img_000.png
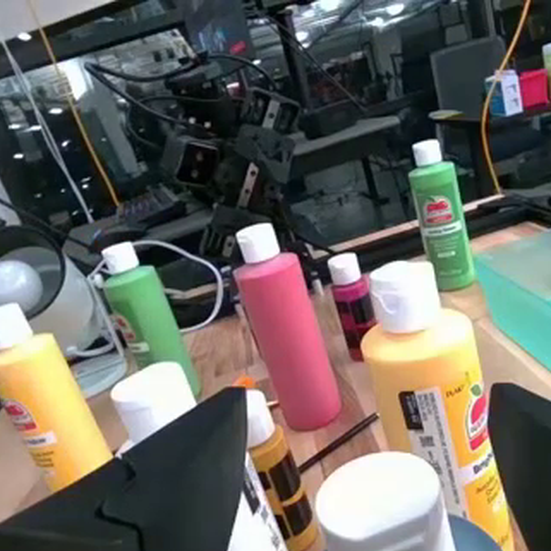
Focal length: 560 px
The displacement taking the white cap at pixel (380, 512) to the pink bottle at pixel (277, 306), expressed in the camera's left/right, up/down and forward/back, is 48 millimeters to the left, 48 millimeters up and 279 millimeters forward.
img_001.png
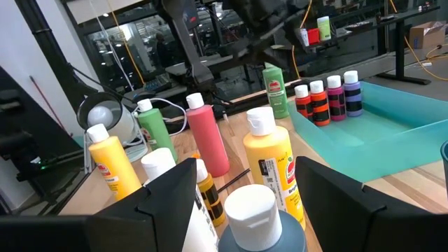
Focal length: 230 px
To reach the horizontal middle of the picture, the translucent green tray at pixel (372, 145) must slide left.
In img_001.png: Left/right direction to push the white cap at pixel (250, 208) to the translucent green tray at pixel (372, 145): right.
